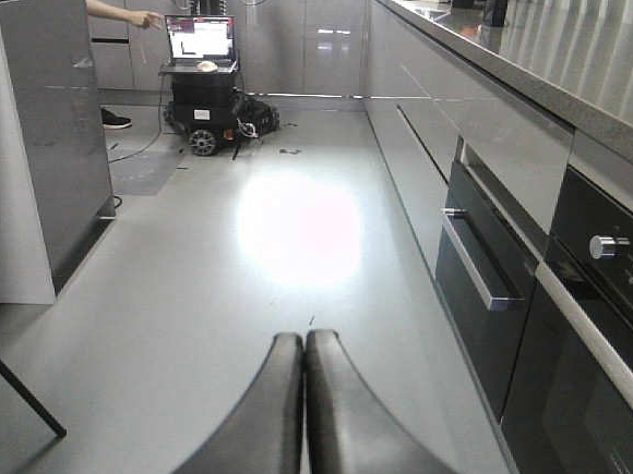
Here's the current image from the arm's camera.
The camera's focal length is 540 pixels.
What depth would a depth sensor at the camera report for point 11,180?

Close to 1.49 metres.

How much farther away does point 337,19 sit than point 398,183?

It's 1.14 metres farther away.

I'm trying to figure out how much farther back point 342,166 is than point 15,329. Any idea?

Close to 1.30 metres.

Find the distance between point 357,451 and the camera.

Depth: 0.07 metres.

